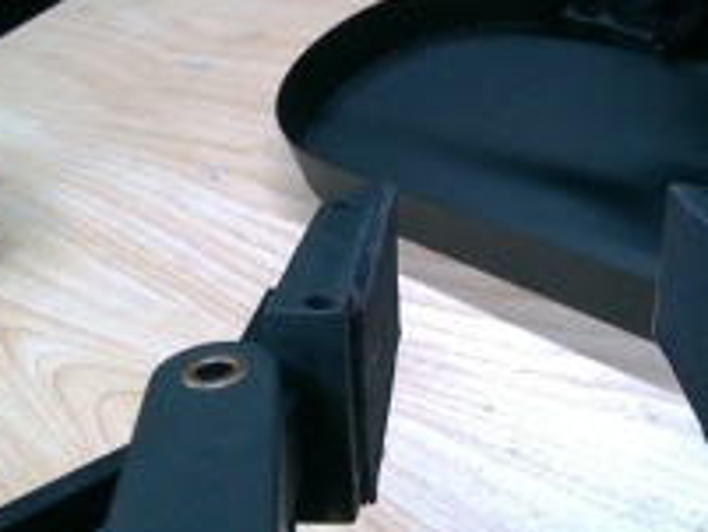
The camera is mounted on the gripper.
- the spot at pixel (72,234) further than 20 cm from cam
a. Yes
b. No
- a.
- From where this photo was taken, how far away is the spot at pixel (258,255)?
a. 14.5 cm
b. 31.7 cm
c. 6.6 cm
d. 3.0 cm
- b.
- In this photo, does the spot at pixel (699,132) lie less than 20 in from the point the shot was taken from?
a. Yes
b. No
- a.
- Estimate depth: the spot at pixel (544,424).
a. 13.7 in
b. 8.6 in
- b.
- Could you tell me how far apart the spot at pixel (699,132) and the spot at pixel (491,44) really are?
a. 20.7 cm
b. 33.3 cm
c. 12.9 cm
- c.
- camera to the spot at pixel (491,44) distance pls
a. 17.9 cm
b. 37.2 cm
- b.
